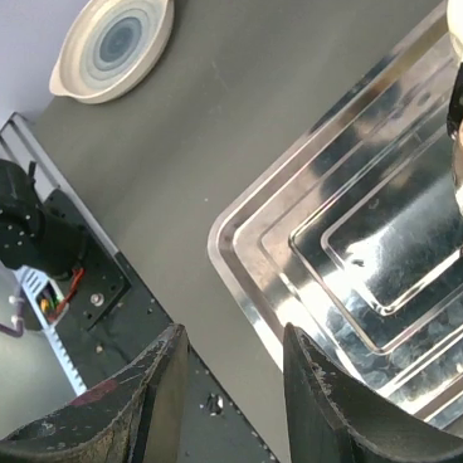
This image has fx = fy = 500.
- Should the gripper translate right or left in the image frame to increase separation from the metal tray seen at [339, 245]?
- left
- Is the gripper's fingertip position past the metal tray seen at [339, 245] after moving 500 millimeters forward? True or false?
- true
